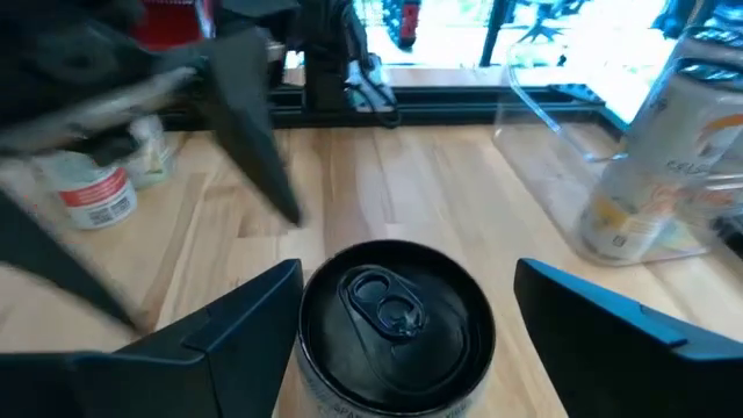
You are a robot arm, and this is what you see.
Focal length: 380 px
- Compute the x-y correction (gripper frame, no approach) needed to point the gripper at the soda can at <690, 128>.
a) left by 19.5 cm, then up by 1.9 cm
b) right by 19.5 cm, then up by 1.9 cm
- b
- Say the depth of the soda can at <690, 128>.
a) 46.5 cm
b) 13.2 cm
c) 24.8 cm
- c
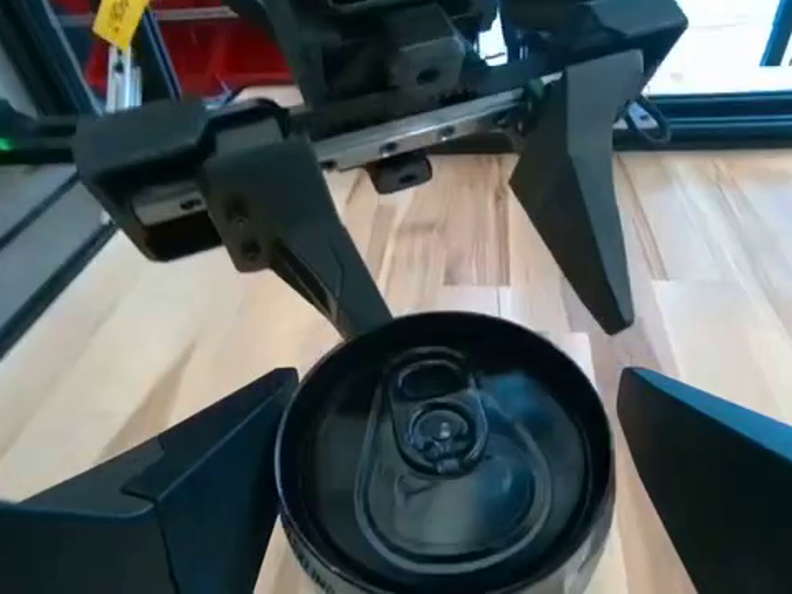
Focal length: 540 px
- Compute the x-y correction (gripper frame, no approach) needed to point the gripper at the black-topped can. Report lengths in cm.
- Left by 0.5 cm, then down by 0.6 cm
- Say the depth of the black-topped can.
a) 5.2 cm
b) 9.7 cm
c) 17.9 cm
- b
